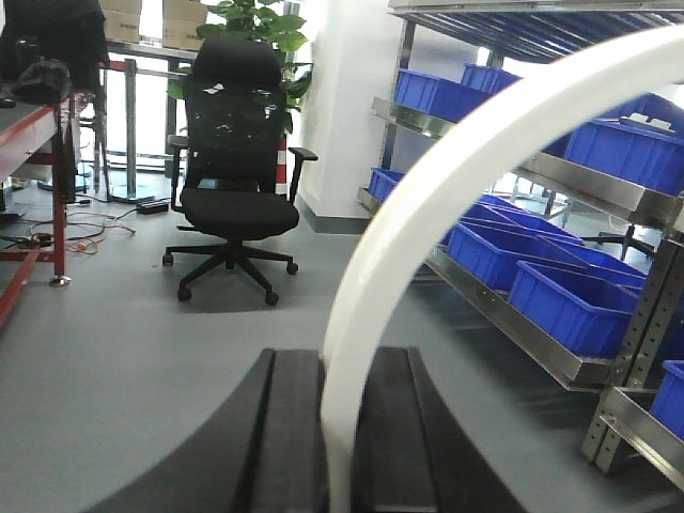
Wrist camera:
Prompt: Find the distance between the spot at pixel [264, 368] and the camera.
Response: ~9.7 cm.

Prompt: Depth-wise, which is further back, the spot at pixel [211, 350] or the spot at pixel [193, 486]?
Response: The spot at pixel [211, 350].

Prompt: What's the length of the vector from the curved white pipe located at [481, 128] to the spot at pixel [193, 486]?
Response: ~6.3 cm.

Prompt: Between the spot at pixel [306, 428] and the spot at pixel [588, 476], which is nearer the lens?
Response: The spot at pixel [306, 428].

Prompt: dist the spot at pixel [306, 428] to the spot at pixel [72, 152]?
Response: ~229.1 cm.

